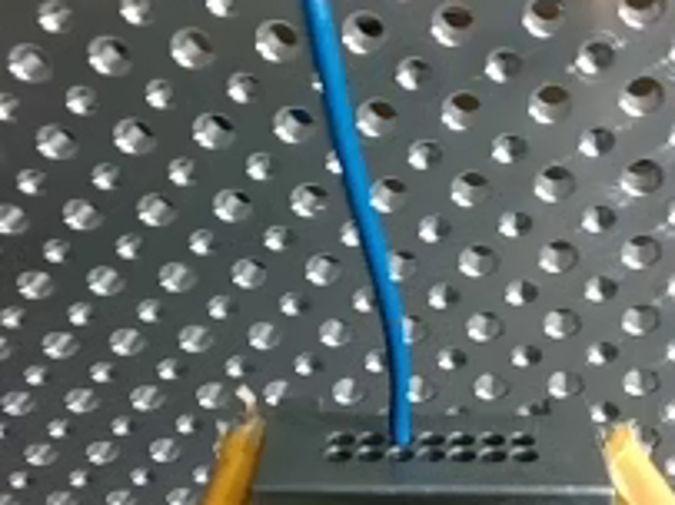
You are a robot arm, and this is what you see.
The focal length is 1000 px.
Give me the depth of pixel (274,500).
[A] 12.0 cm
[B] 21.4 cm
A
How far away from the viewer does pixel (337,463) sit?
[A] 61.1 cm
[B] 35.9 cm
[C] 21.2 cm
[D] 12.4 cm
D
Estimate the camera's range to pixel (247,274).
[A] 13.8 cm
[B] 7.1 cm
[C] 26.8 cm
C
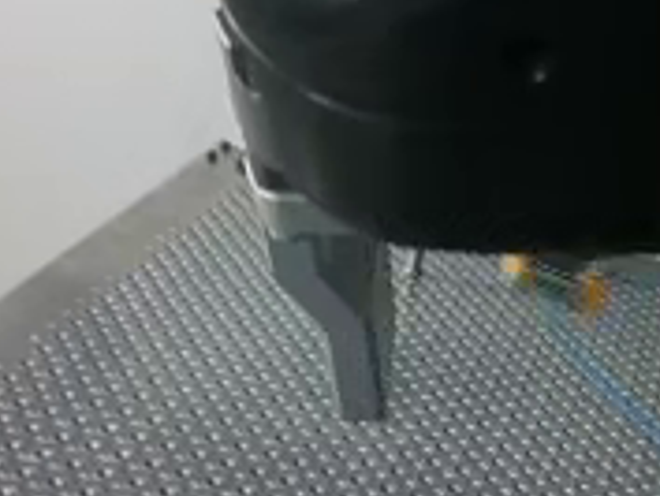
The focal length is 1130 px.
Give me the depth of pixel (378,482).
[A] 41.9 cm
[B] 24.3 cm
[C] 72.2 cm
C
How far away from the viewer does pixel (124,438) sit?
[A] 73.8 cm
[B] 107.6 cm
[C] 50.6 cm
A
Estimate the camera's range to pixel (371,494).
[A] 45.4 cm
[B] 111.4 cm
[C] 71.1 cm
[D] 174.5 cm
C
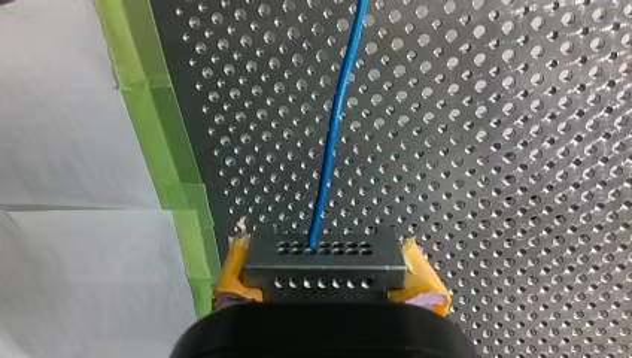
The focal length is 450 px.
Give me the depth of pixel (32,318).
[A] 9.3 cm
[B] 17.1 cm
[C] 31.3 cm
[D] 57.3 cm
D
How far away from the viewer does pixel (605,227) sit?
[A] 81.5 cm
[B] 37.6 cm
B
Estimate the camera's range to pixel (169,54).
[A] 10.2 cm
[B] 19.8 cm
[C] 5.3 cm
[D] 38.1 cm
D
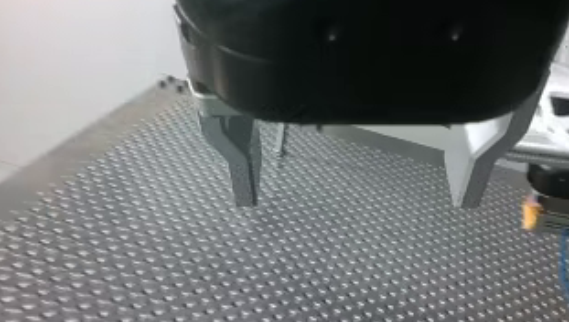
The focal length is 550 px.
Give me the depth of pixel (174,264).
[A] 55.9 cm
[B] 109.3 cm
A
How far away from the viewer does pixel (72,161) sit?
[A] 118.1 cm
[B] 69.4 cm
B
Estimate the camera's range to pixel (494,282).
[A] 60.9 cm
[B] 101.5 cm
A
